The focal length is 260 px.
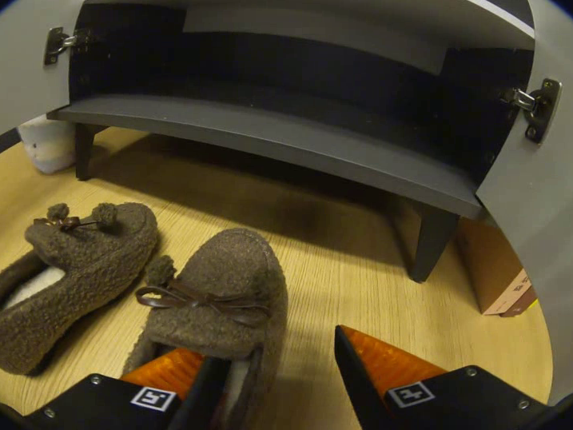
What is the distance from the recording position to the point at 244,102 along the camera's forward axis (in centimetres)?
26.1

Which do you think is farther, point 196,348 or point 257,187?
point 257,187

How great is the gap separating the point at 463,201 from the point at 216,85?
14.06 inches

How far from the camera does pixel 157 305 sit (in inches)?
4.19

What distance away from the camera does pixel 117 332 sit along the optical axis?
144 mm

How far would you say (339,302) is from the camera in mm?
211

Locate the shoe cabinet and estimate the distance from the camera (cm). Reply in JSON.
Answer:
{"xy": [260, 136], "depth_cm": 18.2}

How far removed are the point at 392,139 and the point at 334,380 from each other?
10.45 inches

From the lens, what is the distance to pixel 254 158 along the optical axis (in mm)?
391

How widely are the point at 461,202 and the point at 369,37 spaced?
15.09 inches

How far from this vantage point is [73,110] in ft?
0.641

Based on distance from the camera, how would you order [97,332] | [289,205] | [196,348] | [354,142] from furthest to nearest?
[289,205] → [354,142] → [97,332] → [196,348]

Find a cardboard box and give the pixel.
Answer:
(496,272)

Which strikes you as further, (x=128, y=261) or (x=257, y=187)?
(x=257, y=187)

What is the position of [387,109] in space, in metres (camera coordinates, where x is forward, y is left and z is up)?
(0.413, -0.190, 0.223)

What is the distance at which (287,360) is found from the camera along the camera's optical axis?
0.161 m

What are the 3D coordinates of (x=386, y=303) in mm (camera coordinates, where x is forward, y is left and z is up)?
(216, -96, -95)

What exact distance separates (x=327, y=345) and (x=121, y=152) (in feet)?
1.391

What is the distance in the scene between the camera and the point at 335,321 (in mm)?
195
